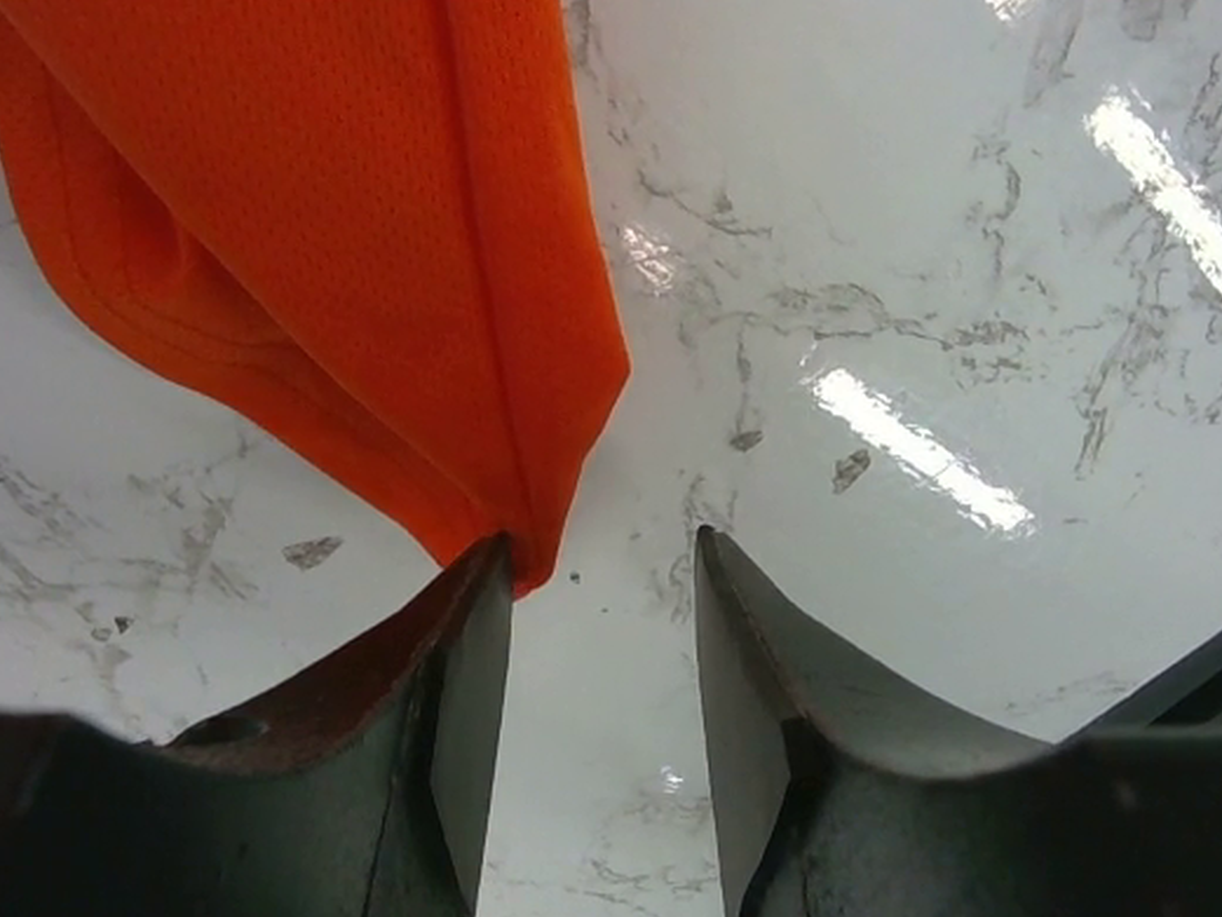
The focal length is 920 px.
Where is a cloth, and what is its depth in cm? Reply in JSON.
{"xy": [280, 99], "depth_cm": 11.0}
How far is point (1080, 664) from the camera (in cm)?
24.2
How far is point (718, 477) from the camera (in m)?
0.178
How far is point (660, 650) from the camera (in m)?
0.205
